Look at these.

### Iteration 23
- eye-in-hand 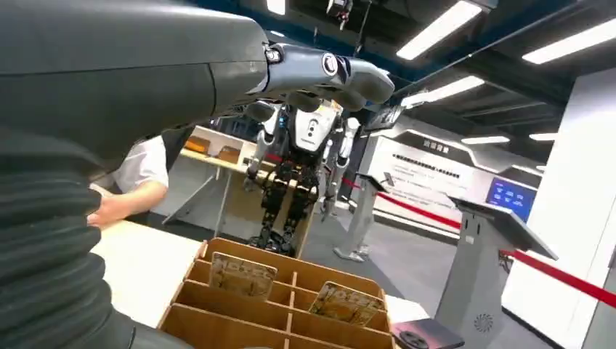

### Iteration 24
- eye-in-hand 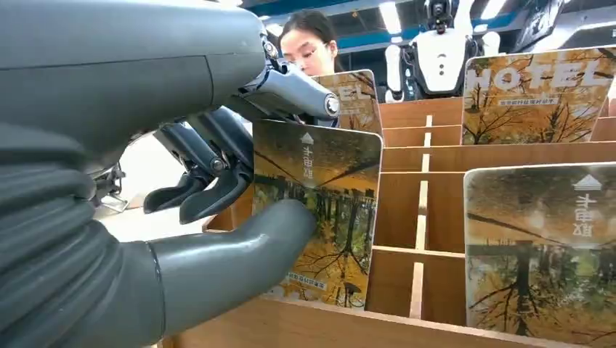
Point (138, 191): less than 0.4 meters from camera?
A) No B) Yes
A)
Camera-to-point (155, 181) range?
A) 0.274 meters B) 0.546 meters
B)
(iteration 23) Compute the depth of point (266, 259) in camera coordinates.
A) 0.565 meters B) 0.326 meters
B)
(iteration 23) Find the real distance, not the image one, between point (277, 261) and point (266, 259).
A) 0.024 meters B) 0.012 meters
B)
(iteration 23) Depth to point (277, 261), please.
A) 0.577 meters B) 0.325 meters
B)
